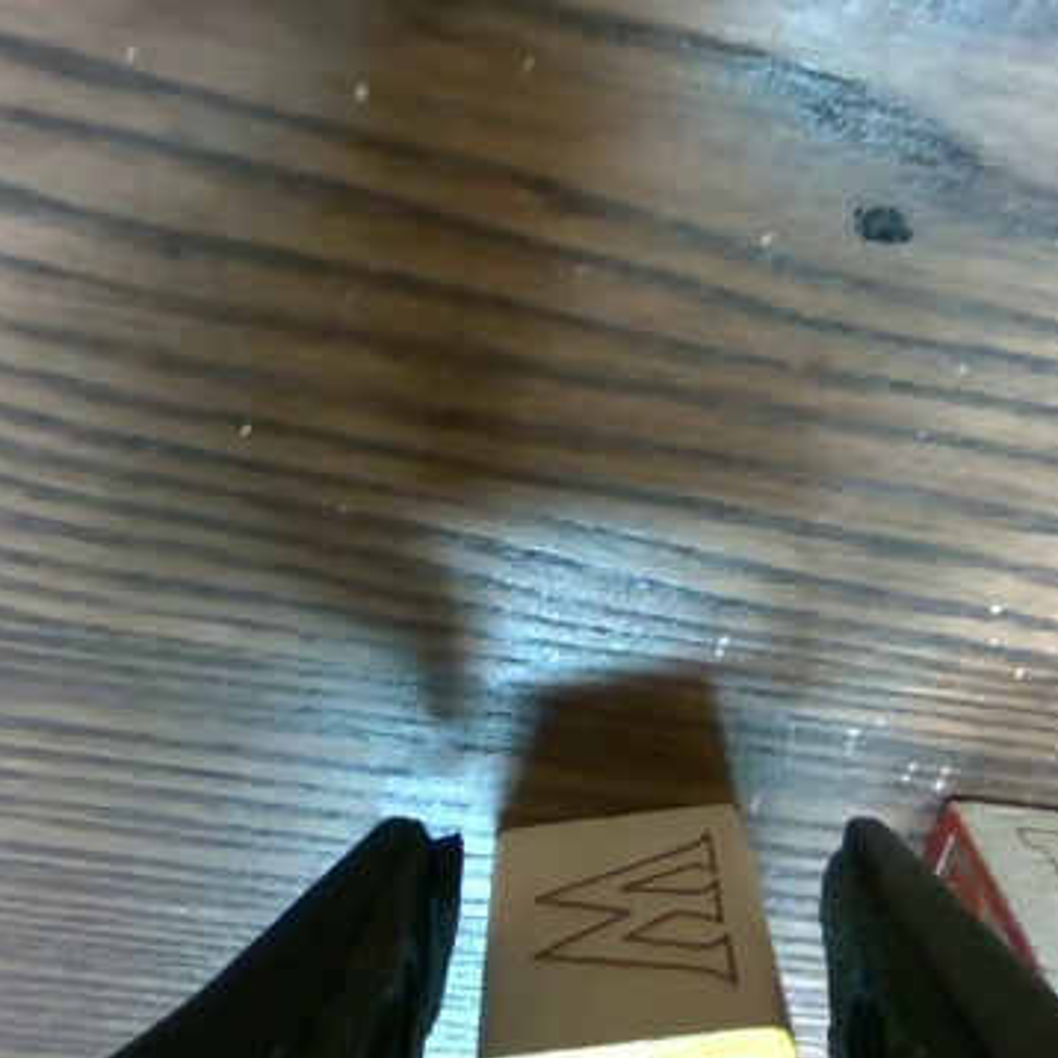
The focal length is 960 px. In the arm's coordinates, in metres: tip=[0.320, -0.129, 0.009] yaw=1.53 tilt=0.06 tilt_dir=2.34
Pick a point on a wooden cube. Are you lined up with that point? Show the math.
Wooden cube: pixel (628, 976)
Spot straight below the gripper: (594, 759)
Gap right in the picture ≈ 0.002 m
Gap up in the picture ≈ -0.007 m
Picture right, in the arm's axes = (cos(yaw), sin(yaw)) = (cos(1.53), sin(1.53)) = (0.041, 0.999)
Picture up, in the arm's axes = (-sin(yaw), cos(yaw)) = (-0.999, 0.041)
Move = gap right · picture right + gap up · picture up = 0.002 · (0.041, 0.999) + (-0.007) · (-0.999, 0.041) = (0.007, 0.002) m
Goal = tip + move = (0.320, -0.129) + (0.007, 0.002) = (0.327, -0.127) m
Length of the move = √(0.007² + 0.002²) = 0.007 m
Lined up (within 0.02 m)? 0.007 < 0.02, so yes
